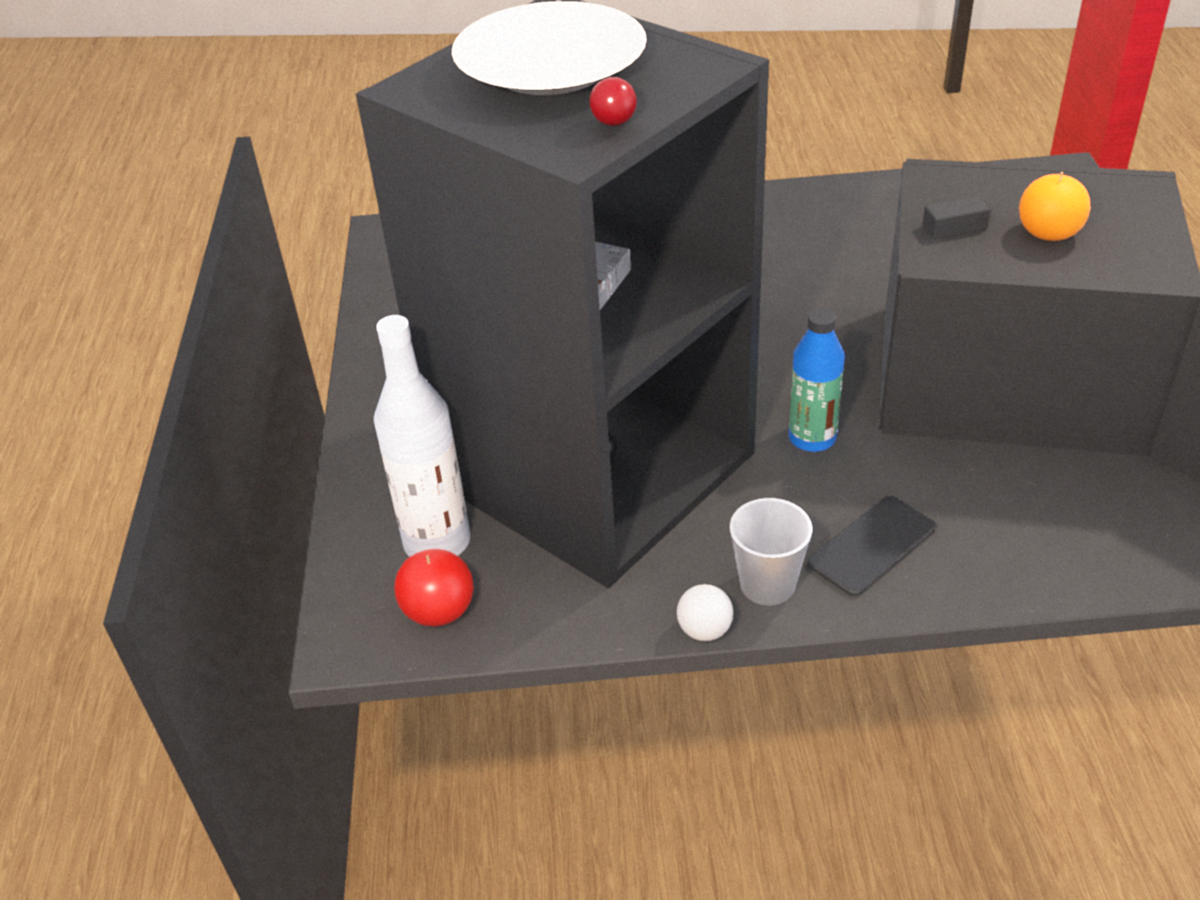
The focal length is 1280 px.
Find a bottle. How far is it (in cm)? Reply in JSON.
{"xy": [418, 450], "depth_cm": 129.5}
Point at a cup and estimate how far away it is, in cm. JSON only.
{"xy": [769, 537], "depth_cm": 135.6}
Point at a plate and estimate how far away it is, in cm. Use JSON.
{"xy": [549, 46], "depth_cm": 121.0}
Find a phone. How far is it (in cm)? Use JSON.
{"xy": [871, 545], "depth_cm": 138.2}
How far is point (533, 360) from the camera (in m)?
1.22
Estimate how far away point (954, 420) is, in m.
1.49
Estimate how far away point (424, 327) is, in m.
1.32
